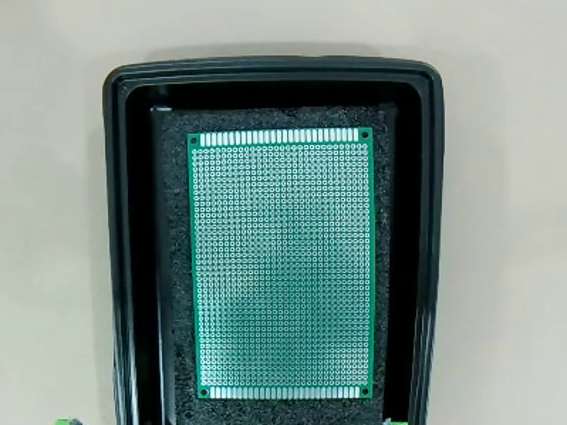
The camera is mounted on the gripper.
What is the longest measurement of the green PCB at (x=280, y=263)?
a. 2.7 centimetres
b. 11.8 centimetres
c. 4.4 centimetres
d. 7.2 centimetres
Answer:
b.
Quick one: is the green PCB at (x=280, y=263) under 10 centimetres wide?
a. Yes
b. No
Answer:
a.
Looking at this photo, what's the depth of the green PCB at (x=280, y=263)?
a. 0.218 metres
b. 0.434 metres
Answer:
a.
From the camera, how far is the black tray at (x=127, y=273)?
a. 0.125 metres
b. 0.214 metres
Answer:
b.
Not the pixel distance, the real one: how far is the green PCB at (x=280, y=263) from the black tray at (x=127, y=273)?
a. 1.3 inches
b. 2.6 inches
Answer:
b.
